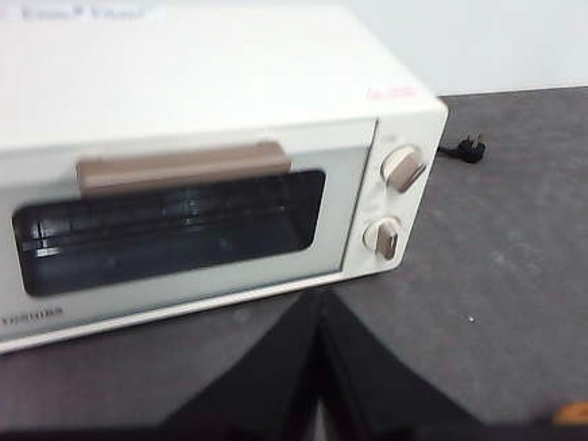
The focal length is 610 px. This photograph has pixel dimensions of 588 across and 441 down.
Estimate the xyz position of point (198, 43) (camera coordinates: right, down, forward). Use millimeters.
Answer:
(-78, -145, 498)

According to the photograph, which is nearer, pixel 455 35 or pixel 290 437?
pixel 290 437

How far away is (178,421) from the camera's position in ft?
0.274

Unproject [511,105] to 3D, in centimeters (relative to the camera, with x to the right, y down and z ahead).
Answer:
(33.8, -17.8, 93.0)

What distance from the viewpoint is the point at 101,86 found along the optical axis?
42.6cm

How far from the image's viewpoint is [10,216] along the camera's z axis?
1.291 feet

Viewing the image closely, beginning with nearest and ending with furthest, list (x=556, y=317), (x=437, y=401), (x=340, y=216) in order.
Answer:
(x=437, y=401) → (x=340, y=216) → (x=556, y=317)

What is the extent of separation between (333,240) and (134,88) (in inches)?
8.22

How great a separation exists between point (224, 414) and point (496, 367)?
1.667 feet

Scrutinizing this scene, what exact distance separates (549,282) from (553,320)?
0.053m

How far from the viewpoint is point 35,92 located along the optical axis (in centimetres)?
41.0

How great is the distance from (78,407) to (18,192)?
0.589 ft

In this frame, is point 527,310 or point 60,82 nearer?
point 60,82

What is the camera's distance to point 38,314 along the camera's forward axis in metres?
0.461

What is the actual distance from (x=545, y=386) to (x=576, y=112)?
561 millimetres

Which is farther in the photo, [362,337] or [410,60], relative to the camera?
[410,60]

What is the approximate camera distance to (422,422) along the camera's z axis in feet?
0.260

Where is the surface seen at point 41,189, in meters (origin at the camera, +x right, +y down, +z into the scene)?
(-0.157, -0.020, 0.388)

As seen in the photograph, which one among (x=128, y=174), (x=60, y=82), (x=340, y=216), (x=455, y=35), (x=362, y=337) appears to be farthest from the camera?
(x=455, y=35)

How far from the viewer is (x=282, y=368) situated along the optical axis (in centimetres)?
9.5

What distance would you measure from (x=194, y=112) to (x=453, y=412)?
359 mm

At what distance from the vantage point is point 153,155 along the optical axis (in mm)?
394

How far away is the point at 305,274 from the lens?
0.547m
